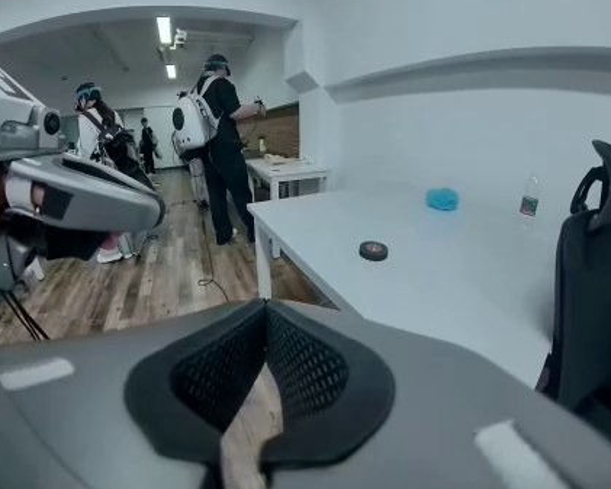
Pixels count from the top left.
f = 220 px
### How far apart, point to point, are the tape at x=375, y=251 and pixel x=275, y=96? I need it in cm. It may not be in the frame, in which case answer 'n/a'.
278 cm

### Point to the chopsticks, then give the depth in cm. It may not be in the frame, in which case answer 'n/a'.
n/a

